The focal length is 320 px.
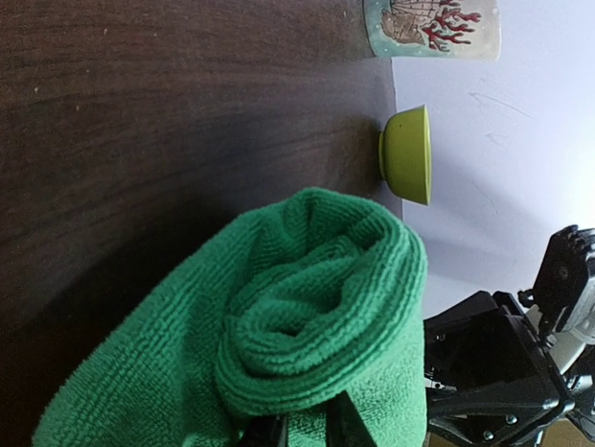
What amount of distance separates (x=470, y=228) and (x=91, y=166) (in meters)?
0.62

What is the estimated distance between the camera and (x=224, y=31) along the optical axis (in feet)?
0.32

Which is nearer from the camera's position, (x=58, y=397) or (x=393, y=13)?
(x=58, y=397)

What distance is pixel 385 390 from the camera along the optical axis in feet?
0.25

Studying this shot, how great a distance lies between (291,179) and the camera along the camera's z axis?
5.86 inches

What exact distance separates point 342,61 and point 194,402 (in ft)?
0.76

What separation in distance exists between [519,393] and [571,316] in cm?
5.0

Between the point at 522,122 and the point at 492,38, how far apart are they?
0.28 m

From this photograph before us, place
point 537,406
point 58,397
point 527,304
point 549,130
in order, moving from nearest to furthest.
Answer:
point 58,397
point 537,406
point 527,304
point 549,130

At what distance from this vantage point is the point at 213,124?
0.321ft

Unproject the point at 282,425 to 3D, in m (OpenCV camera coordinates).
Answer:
(-0.004, 0.051, 0.070)

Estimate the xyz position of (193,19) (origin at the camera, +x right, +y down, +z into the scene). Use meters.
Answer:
(-0.033, -0.064, 0.083)

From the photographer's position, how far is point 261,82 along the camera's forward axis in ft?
0.40

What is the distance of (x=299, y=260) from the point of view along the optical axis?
3.57 inches

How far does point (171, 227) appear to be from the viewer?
84 mm

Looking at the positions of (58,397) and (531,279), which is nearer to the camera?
(58,397)

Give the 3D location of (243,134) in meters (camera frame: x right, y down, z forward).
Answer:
(-0.019, -0.032, 0.113)

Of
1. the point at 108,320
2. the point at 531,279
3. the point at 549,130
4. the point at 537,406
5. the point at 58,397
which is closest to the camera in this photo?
the point at 58,397

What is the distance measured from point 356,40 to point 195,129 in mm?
232

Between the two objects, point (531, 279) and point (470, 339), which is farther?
point (531, 279)

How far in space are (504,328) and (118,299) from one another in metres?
0.20

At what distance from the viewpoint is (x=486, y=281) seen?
1.906 ft

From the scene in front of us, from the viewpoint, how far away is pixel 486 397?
0.420 feet
